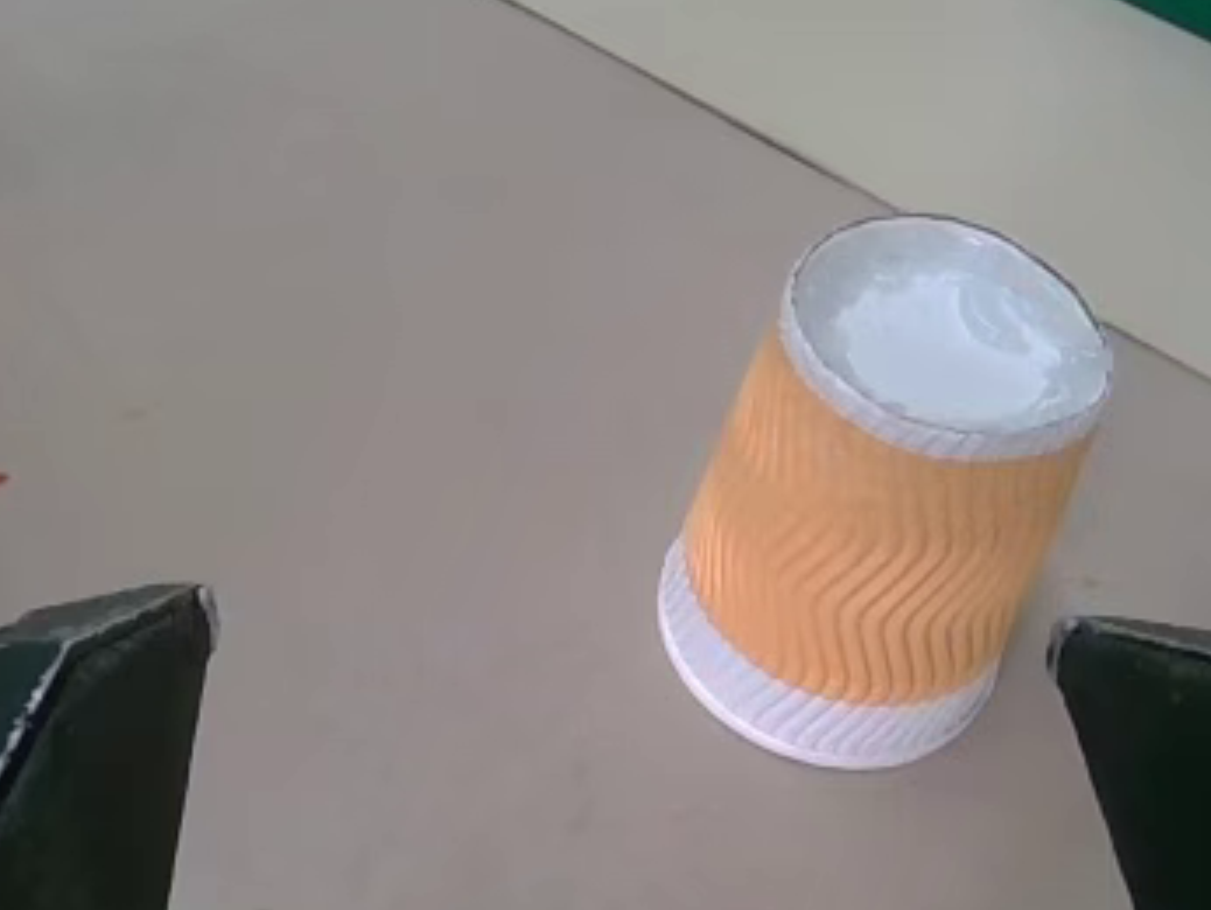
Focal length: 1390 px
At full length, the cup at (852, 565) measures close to 0.10 metres.
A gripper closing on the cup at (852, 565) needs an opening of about 0.06 metres.
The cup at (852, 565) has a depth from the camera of 0.24 metres.
